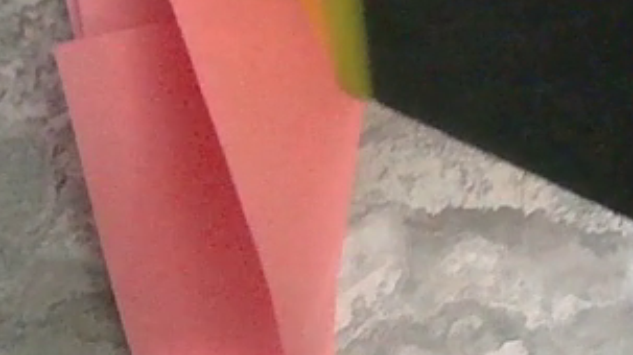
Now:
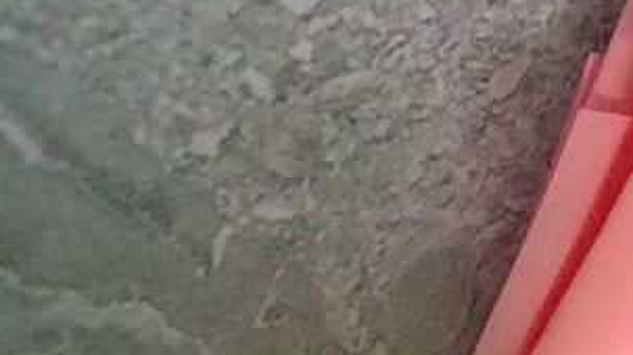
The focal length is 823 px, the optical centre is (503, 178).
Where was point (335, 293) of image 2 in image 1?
out of view
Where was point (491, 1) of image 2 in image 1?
out of view
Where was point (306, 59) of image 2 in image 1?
out of view
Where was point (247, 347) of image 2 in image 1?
out of view
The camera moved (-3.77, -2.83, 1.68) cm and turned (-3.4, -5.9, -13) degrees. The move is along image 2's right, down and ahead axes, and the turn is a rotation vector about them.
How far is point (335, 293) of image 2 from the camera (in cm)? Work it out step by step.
Match in image 1: out of view, so can't triangulate
Depth by eye ≈ 7.3 cm
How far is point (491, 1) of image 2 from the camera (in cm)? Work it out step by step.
Match in image 1: out of view, so can't triangulate
Depth by eye ≈ 7.6 cm
